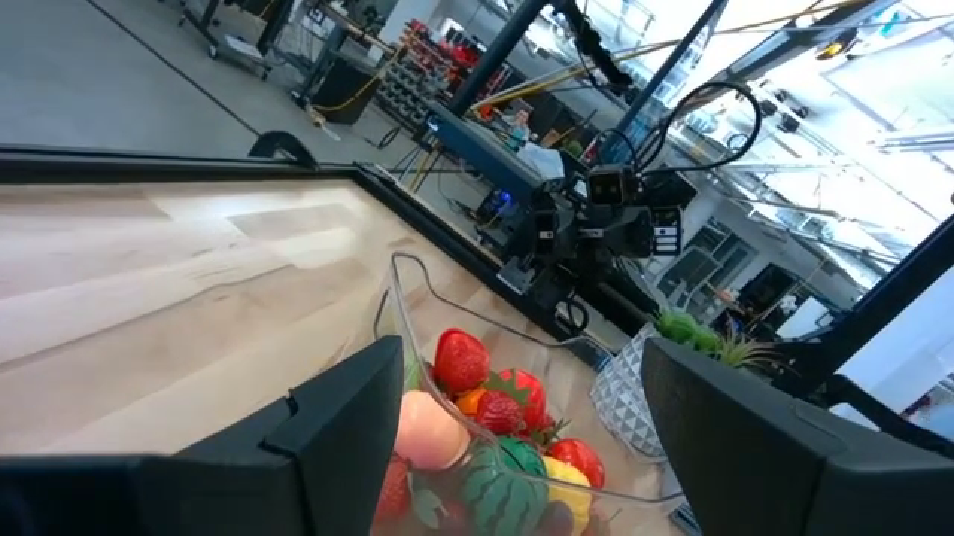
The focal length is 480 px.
<question>In order to align with the red strawberry at 392,508, should the arm translate left or right? Tell me briefly.</question>
<answer>Confirmed: left.</answer>
<question>How much reach is still needed along the approach axis to get level with the small round red tomato at 571,451? Tell me briefly.</question>
<answer>Roughly 7.2 in.</answer>
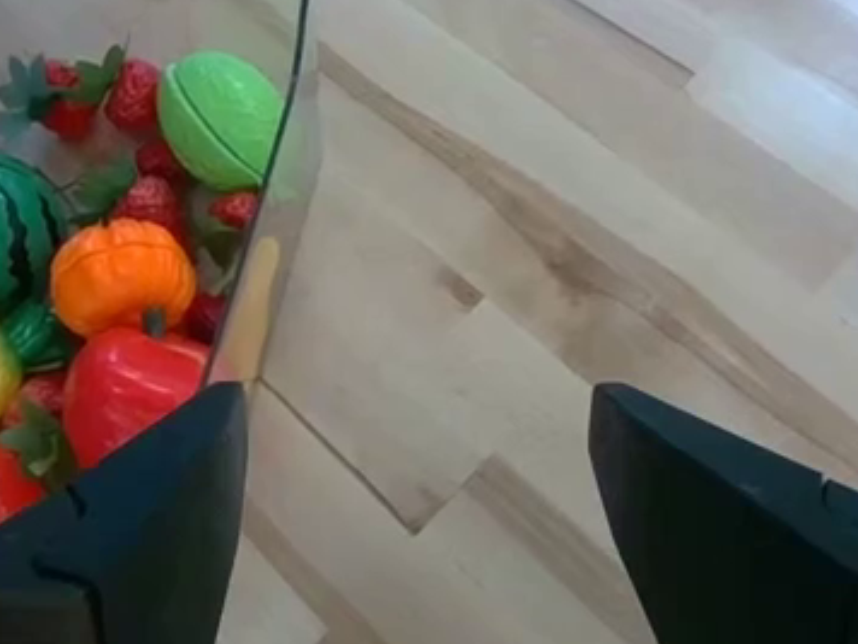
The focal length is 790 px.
<question>In order to align with the lime-green fruit at 220,102, should the arm translate left or right? Tell me briefly.</question>
<answer>Confirmed: left.</answer>
<question>How much reach is still needed along the approach axis to get level with the lime-green fruit at 220,102? Tell me briefly.</question>
<answer>Roughly 8.6 in.</answer>
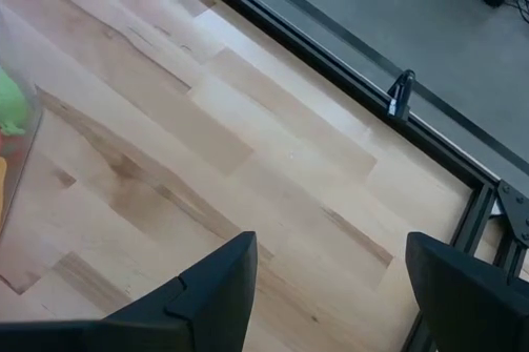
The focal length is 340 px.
<question>In order to align with the lime-green fruit, should the arm translate left or right? Tell me briefly.</question>
<answer>Confirmed: left.</answer>
<question>How much reach is still needed along the approach axis to get level with the lime-green fruit? Tell me briefly.</question>
<answer>Roughly 8.3 in.</answer>
